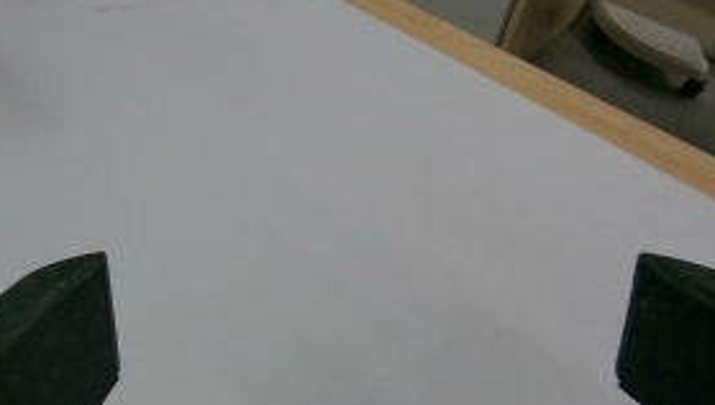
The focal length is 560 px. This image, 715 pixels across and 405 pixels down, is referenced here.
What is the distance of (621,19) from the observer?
1.804 metres

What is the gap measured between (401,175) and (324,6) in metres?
0.225

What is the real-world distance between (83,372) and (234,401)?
16.9cm

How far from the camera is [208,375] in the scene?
0.241m

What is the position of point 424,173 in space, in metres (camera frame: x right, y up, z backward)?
(0.042, 0.019, -0.367)

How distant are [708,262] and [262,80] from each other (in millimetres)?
316

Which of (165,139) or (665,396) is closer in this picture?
(665,396)

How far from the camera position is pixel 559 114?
47.5 centimetres

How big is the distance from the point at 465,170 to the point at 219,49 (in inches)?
8.31

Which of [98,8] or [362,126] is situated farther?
[98,8]

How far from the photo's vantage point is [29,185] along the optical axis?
0.304 m

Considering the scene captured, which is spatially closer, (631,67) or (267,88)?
(267,88)

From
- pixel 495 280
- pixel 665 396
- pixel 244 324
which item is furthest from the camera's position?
pixel 495 280

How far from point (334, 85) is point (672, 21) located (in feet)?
3.862

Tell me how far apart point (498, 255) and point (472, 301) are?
0.132ft

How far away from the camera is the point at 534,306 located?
0.303 metres

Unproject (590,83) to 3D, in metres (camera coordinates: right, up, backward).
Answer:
(0.684, 0.349, -1.716)

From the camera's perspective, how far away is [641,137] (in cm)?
47.3

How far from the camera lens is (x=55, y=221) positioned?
11.39 inches

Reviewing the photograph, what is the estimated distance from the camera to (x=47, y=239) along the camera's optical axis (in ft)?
0.920

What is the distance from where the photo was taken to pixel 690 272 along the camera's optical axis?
0.086 metres

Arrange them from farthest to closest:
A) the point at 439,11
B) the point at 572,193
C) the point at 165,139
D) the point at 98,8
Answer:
the point at 439,11
the point at 98,8
the point at 572,193
the point at 165,139

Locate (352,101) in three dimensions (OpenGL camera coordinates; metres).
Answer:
(-0.005, 0.073, -0.412)
